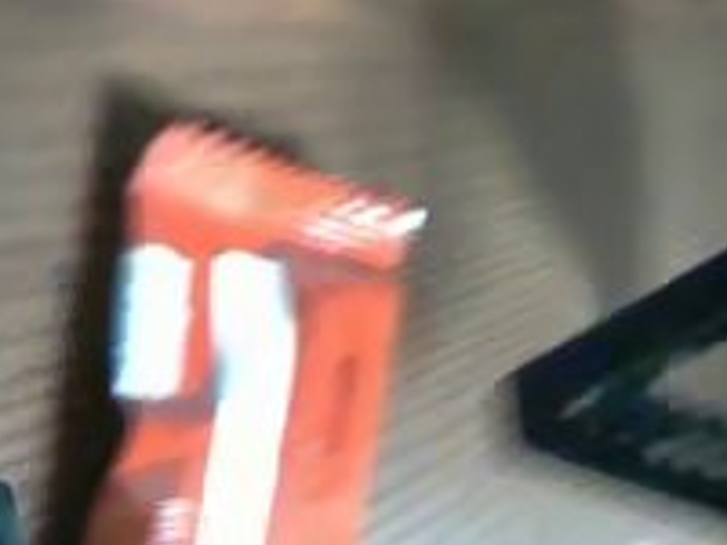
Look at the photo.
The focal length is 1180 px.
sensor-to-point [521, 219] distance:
28.5 centimeters
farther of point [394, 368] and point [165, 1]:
point [394, 368]
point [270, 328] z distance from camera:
17.6 centimeters
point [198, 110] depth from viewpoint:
19.1 centimeters
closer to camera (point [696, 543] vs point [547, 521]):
point [547, 521]
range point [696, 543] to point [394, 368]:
18.7 centimeters
